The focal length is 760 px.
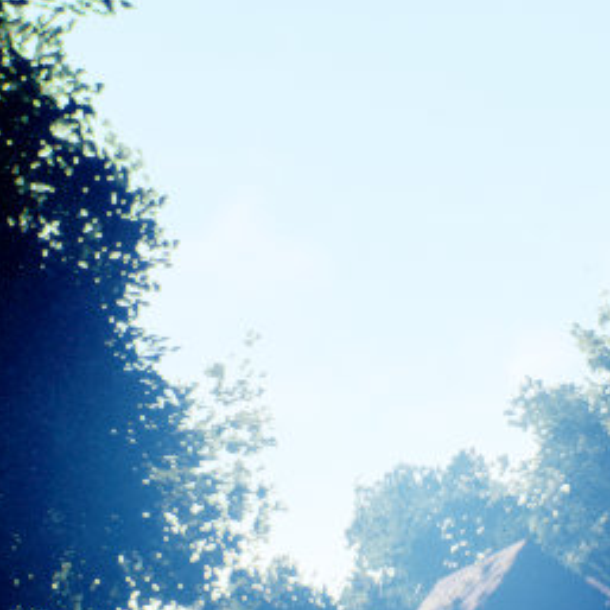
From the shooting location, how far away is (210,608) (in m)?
43.4

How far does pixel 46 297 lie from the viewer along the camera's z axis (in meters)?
20.0

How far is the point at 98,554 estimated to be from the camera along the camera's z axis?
27.2 meters

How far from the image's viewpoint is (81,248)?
22.6 metres

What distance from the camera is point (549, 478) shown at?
245 feet

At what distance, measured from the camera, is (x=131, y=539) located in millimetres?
27435
